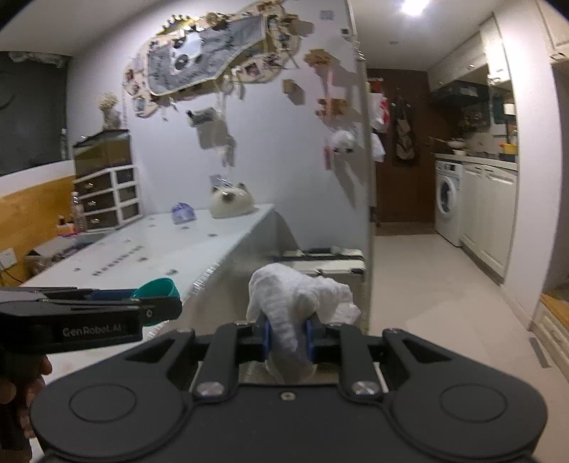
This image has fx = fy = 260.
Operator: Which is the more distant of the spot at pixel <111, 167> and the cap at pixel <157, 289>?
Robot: The spot at pixel <111, 167>.
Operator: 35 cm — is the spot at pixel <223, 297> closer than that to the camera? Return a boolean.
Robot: False
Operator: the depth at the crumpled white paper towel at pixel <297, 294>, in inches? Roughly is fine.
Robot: 5 in.
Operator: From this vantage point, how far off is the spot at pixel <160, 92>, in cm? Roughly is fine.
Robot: 102 cm.
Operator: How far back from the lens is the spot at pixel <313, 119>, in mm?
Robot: 996 mm.
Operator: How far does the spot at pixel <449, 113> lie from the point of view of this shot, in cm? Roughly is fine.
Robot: 252 cm.
